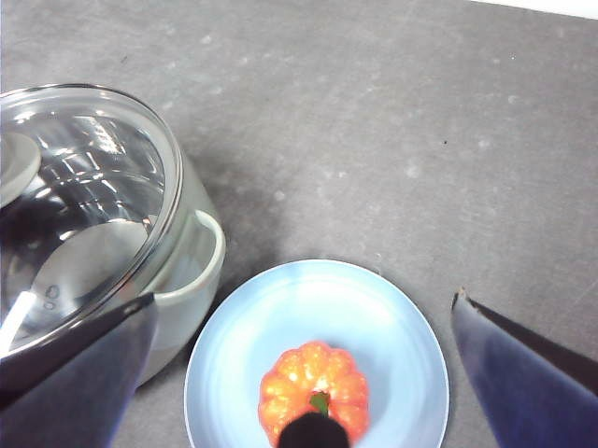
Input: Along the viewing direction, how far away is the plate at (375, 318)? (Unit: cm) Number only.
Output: 35.9
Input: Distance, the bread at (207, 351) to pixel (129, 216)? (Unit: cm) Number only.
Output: Not in view.
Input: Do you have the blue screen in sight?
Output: Nope.
